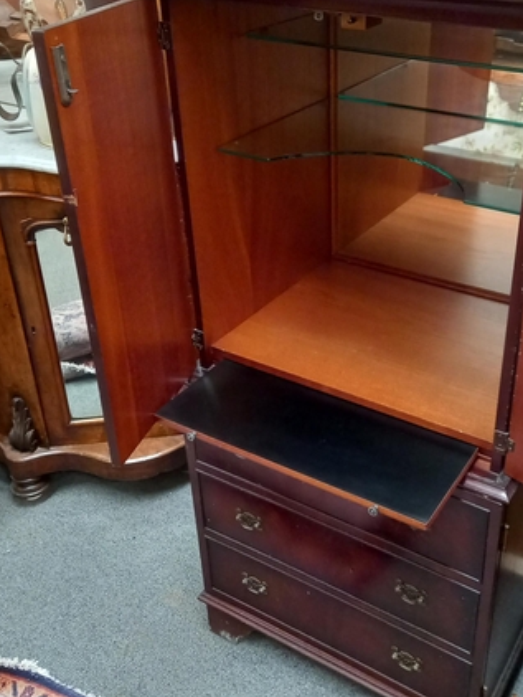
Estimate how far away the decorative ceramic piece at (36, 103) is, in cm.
149.1
